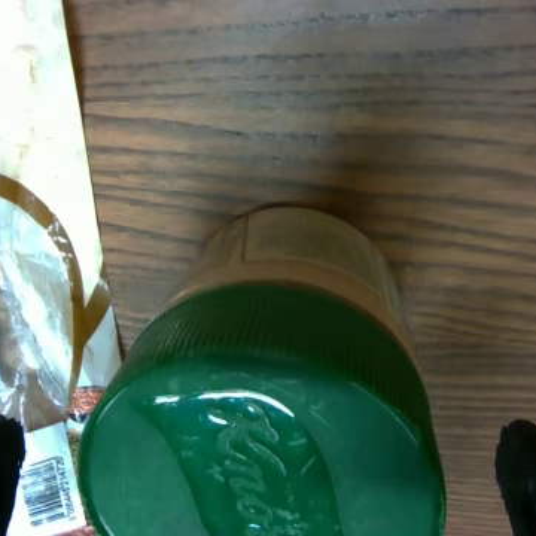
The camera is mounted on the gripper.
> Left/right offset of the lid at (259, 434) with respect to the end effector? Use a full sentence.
The lateral shift required before the jaws line up with the lid at (259, 434) is 0.1 cm to the left.
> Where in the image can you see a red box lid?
I don't see the red box lid anywhere in the frame.
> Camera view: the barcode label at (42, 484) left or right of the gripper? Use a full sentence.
From the hand's current position, the barcode label at (42, 484) is to the left.
